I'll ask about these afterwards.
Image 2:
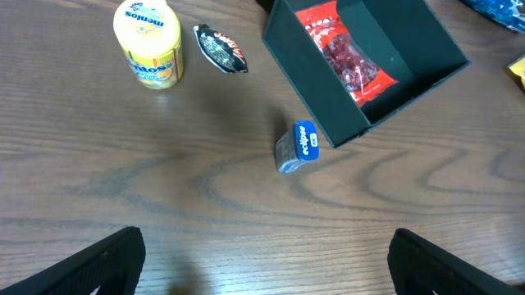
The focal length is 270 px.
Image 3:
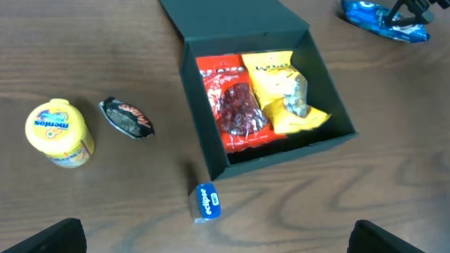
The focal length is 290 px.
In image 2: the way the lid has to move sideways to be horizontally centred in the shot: right.
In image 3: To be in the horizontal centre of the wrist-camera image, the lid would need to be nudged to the right.
